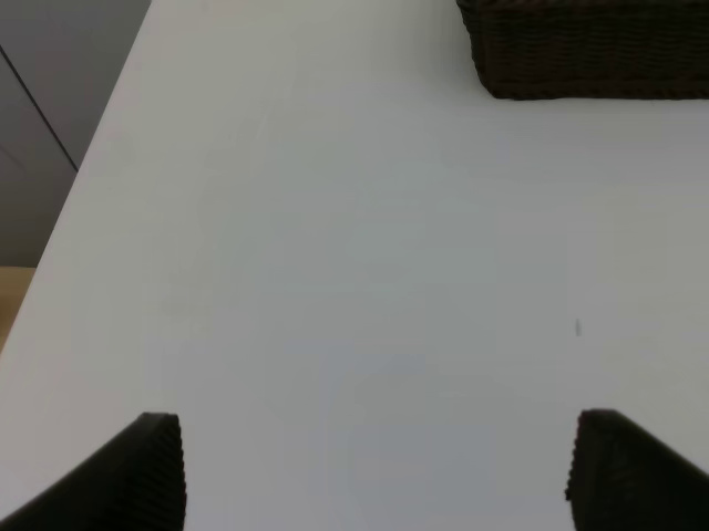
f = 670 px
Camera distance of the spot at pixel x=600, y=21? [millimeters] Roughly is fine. The image puts the spot at pixel x=600, y=21 at a depth of 419 millimetres.
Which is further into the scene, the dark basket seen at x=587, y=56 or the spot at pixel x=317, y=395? From the camera's viewpoint, the farther of the dark basket seen at x=587, y=56 and the spot at pixel x=317, y=395 is the dark basket seen at x=587, y=56.
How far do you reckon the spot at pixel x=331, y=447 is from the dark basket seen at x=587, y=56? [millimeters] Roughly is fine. The segment joining the spot at pixel x=331, y=447 and the dark basket seen at x=587, y=56 has a length of 299 millimetres.
